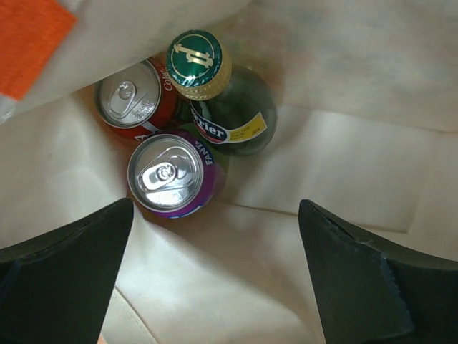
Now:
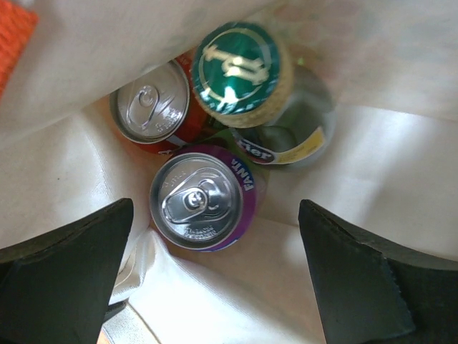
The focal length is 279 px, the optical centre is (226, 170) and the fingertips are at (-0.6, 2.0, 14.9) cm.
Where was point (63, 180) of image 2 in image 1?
[54, 156]
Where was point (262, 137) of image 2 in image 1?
[216, 114]
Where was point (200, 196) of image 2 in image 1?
[169, 169]
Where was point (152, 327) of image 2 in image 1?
[125, 293]
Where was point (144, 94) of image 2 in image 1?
[124, 88]
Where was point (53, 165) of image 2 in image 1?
[46, 143]
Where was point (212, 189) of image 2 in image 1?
[179, 163]
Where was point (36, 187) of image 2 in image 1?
[31, 160]
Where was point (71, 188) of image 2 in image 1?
[61, 162]
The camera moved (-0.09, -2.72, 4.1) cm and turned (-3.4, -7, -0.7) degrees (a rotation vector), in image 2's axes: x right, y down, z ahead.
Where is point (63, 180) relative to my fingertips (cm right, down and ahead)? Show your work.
Match in image 1: (54, 156)
Lens distortion: small
With the camera's turn undone = (54, 156) rotated by (3.4, 7, 0.7) degrees = (98, 139)
Shift in y = 139 - 180 = -41 px
Pixels from centre = 139 - 170 = -31 px
Depth = (focal length * move down - pixels from centre * move ahead) / shift = (279 * (-2.72) - (-31) * 4.1) / (-41) = (-758.88 - (-127.1)) / (-41) = -631.78 / (-41) = 15.4 cm
Right of the camera = (x - centre x) * depth / focal length = (63 - 226) * 15.4 / 279 = -9.0 cm
Down from the camera = (y - centre y) * depth / focal length = (180 - 170) * 15.4 / 279 = 0.6 cm
Offset = (right, down, depth) - fingertips = (-9.0, 0.6, 15.4) - (-0.6, 2.0, 14.9) = (-8.4, -1.4, 0.5) cm
If I closed now, would that point be between the fingertips? no
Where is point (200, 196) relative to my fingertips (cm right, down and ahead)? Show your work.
Match in image 1: (169, 169)
Lens distortion: small
With the camera's turn undone = (169, 169) rotated by (3.4, 7, 0.7) degrees = (204, 152)
Shift in y = 152 - 196 = -44 px
Pixels from centre = 152 - 170 = -18 px
Depth = (focal length * move down - pixels from centre * move ahead) / shift = (279 * (-2.72) - (-18) * 4.1) / (-44) = (-758.88 - (-73.8)) / (-44) = -685.08 / (-44) = 15.6 cm
Right of the camera = (x - centre x) * depth / focal length = (200 - 226) * 15.6 / 279 = -1.5 cm
Down from the camera = (y - centre y) * depth / focal length = (196 - 170) * 15.6 / 279 = 1.5 cm
Offset = (right, down, depth) - fingertips = (-1.5, 1.5, 15.6) - (-0.6, 2.0, 14.9) = (-0.9, -0.5, 0.7) cm
If I closed now, would that point be between the fingertips? maybe
